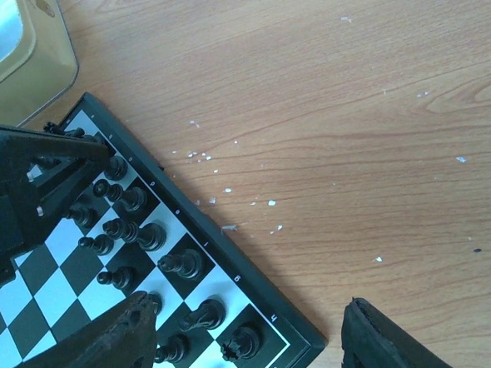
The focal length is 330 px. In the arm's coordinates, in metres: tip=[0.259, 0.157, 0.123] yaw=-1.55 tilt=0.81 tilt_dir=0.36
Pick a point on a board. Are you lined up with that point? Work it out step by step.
Board: pixel (54, 297)
Going straight down, the gripper lands at: (316, 297)
Offset right in the image ~ -0.193 m
Offset up in the image ~ -0.001 m
Image right, in the arm's axes = (cos(yaw), sin(yaw)) = (cos(-1.55), sin(-1.55)) = (0.021, -1.000)
Image up, in the arm's axes = (-sin(yaw), cos(yaw)) = (1.000, 0.021)
Move = offset right * image right + offset up * image up = -0.193 * (0.021, -1.000) + (-0.001) * (1.000, 0.021) = (-0.005, 0.193) m
Goal = tip + move = (0.259, 0.157) + (-0.005, 0.193) = (0.254, 0.350) m
Distance to move = sqrt((-0.005)**2 + 0.193**2) = 0.193 m
Lined up (within 0.02 m)? 0.193 >= 0.02, so no
